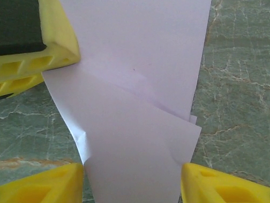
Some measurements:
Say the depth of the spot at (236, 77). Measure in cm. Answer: Depth: 12.9 centimetres.
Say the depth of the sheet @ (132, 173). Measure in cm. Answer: Depth: 11.4 centimetres.
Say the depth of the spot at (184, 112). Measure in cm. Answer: Depth: 12.5 centimetres.
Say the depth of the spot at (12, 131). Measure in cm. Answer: Depth: 12.9 centimetres.
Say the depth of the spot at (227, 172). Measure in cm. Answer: Depth: 11.4 centimetres.
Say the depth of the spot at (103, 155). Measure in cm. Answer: Depth: 11.7 centimetres.
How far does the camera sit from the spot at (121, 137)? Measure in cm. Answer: Somewhere near 11.9 centimetres.
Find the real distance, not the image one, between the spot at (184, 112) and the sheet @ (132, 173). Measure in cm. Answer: Around 4.6 centimetres.
